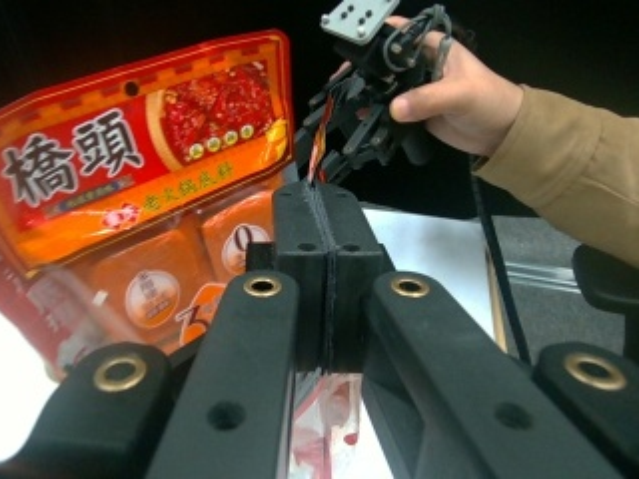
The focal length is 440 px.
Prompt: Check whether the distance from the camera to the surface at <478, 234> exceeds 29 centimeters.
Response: Yes

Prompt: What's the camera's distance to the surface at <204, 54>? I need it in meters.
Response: 0.235

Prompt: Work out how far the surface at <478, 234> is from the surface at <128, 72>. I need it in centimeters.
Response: 39.0

